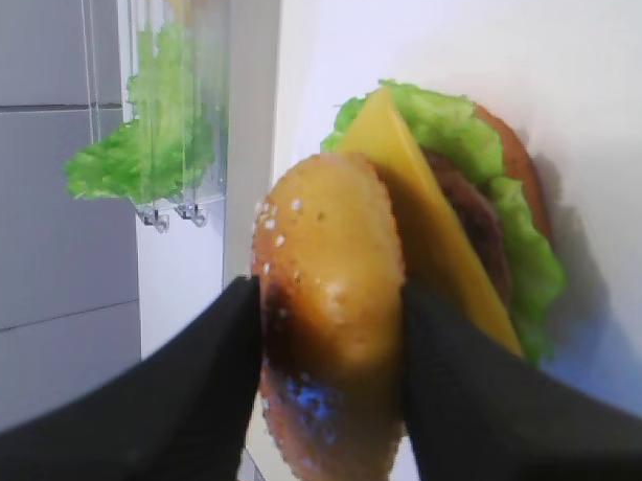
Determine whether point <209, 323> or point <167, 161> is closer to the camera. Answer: point <209, 323>
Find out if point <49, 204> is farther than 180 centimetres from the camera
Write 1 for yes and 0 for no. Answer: 0
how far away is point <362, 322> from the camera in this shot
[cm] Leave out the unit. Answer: 10.2
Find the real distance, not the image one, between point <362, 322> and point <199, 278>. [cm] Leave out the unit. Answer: 37.5
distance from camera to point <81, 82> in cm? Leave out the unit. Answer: 77.8
